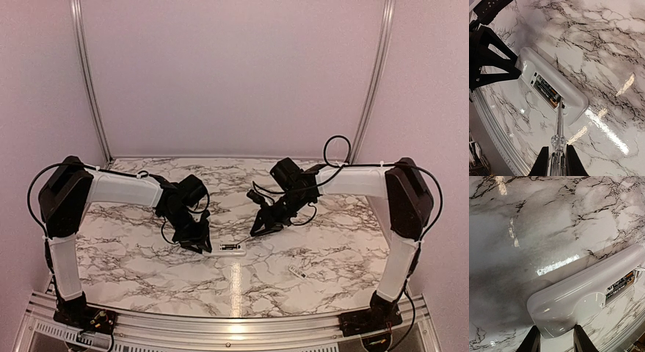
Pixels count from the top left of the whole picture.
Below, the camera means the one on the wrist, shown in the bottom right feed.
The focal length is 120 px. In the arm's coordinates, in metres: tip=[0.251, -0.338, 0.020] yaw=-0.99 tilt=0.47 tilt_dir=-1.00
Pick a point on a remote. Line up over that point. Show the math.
Remote: at (582, 293)
Going straight down, the gripper lands at: (557, 330)
Offset right in the image ≈ 0.018 m
Offset up in the image ≈ 0.036 m
Image right, in the arm's axes = (cos(yaw), sin(yaw)) = (cos(-0.99), sin(-0.99)) = (0.549, -0.836)
Image up, in the arm's axes = (-sin(yaw), cos(yaw)) = (0.836, 0.549)
Move = offset right * image right + offset up * image up = 0.018 * (0.549, -0.836) + 0.036 * (0.836, 0.549) = (0.040, 0.005) m
New position = tip + move = (0.251, -0.338) + (0.040, 0.005) = (0.291, -0.333) m
Distance to move = sqrt(0.040^2 + 0.005^2) = 0.040 m
Lined up to begin with (within 0.02 m)? 0.040 >= 0.02, so no
